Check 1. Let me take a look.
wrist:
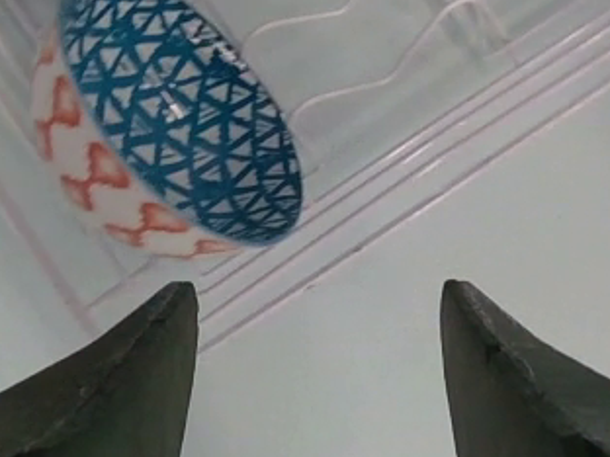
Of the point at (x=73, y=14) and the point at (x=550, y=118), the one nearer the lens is the point at (x=73, y=14).
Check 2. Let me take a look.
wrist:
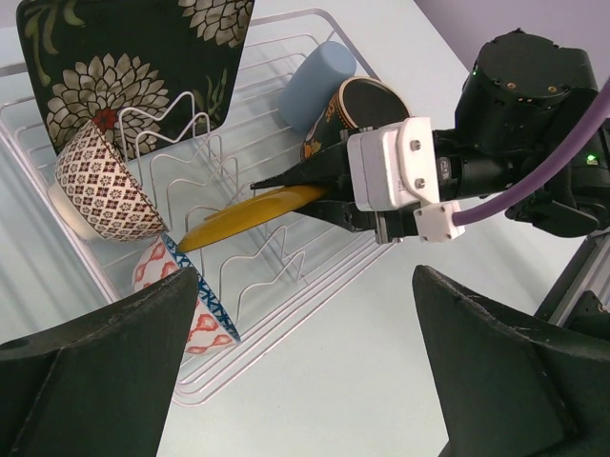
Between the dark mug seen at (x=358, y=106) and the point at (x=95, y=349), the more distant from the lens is the dark mug seen at (x=358, y=106).
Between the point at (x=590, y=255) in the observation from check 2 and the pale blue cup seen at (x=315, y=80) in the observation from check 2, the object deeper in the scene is the point at (x=590, y=255) in the observation from check 2.
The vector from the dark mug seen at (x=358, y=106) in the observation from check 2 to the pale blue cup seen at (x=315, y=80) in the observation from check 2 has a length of 0.072m.
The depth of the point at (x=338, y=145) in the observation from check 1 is 0.359m.
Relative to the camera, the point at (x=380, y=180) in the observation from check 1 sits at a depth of 0.361m.
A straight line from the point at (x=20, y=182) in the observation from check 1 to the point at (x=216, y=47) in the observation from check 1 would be 0.123m long.
